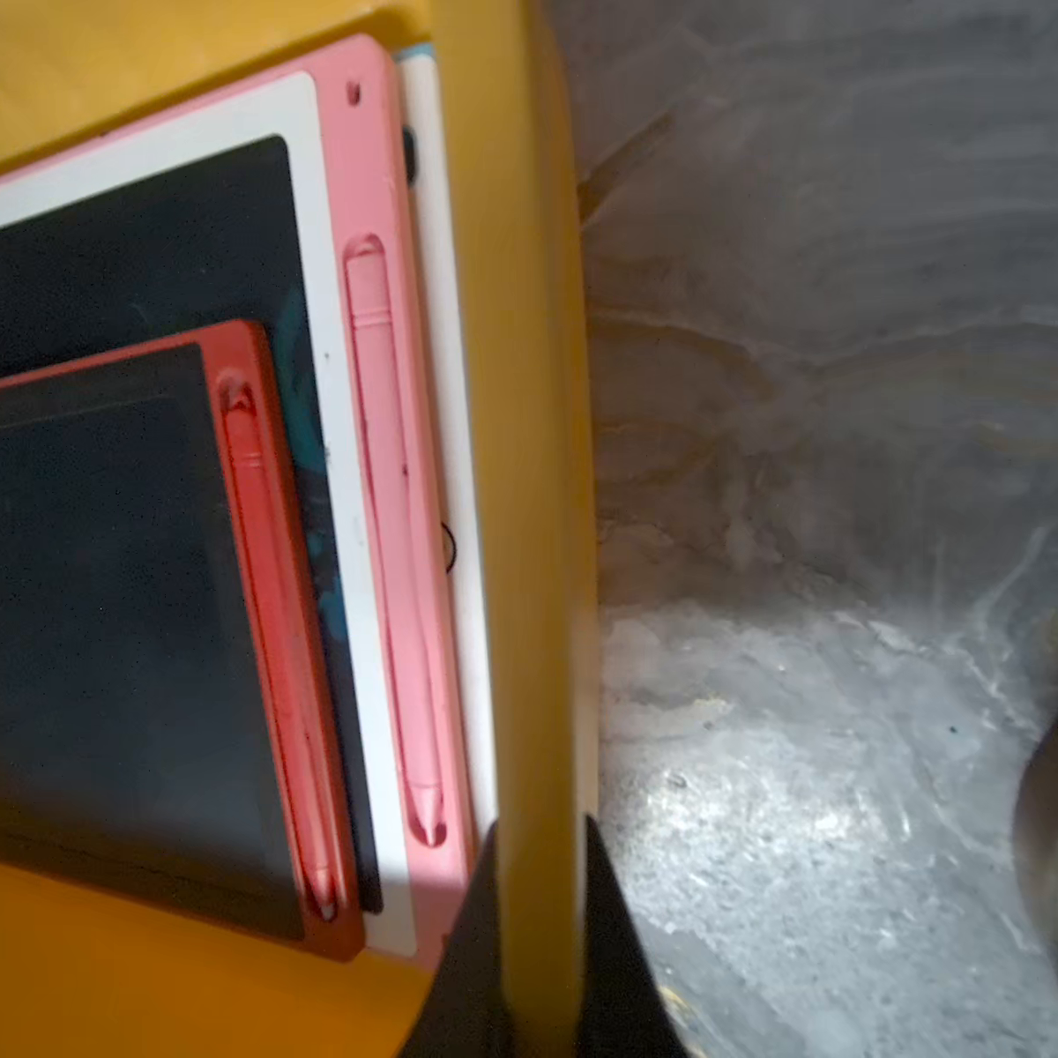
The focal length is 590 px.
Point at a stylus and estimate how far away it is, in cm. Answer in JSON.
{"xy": [309, 817], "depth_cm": 13.4}
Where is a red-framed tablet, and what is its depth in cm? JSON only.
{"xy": [55, 519], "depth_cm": 15.2}
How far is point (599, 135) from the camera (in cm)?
11.3
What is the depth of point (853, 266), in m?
0.10
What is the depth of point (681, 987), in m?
0.14
